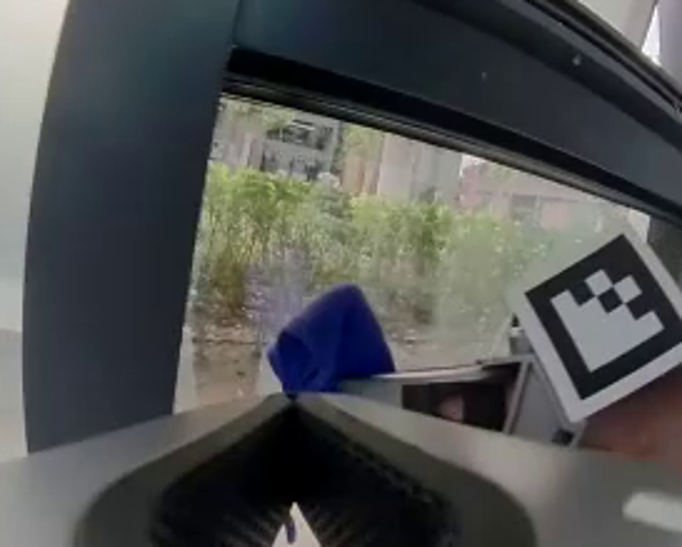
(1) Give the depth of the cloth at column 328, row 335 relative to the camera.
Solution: About 8.8 inches
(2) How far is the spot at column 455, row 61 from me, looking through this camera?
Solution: About 9.1 inches
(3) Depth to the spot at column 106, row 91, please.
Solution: About 5.1 inches
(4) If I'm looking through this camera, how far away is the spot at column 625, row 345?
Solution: About 5.2 inches
